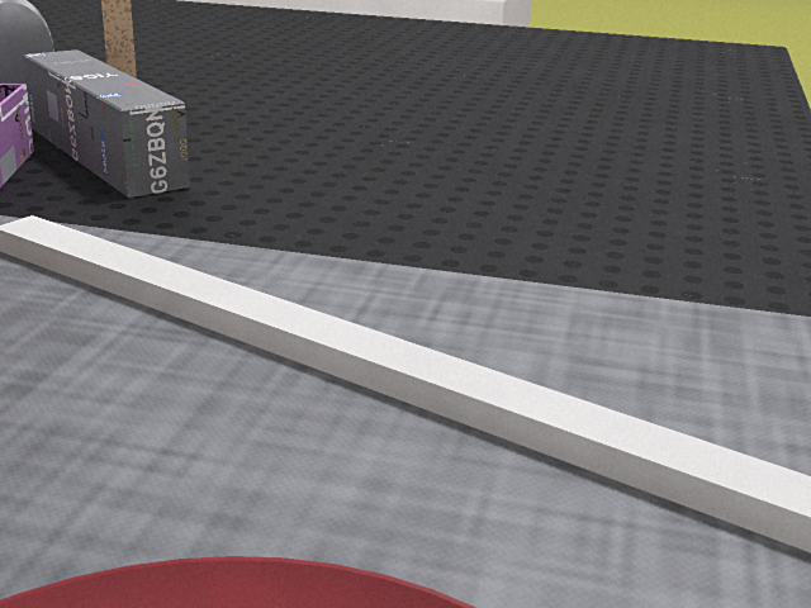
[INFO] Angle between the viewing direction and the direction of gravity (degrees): 65
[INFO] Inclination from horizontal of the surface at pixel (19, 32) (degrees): 90
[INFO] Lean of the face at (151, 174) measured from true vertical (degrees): 0
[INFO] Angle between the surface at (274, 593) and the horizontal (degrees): 30
